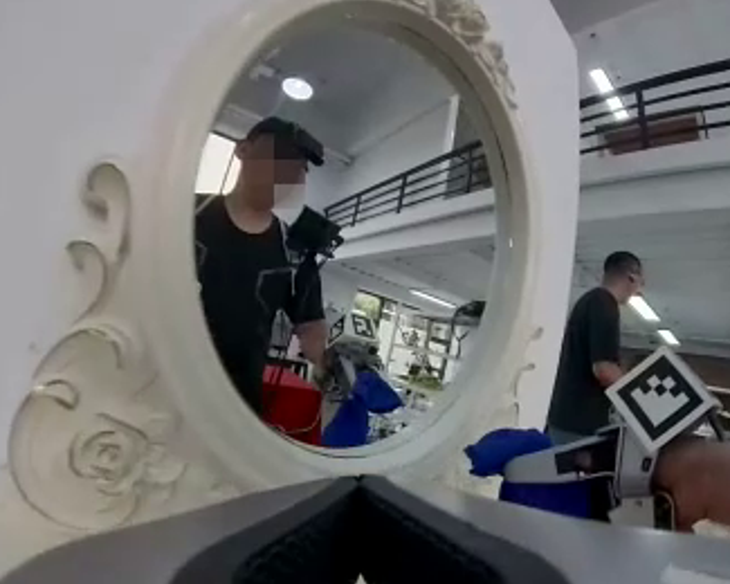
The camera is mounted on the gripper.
Prompt: Checking: how far is the point at (129, 295) from my camera right now, in mm?
Response: about 231 mm

Prompt: Checking: how far is the blue cloth near (508, 450) from my camera right now, in mm?
Response: about 303 mm

Prompt: Checking: how far is the point at (540, 185) from my camera right now, in mm?
Response: about 532 mm

Prompt: Checking: how far is the point at (270, 430) from my camera right now, in mm?
Response: about 296 mm

Prompt: Checking: how far is the point at (659, 432) from my camera right now, in mm?
Response: about 200 mm

Prompt: Checking: how far is the point at (639, 90) from my camera right now, in mm?
Response: about 2281 mm

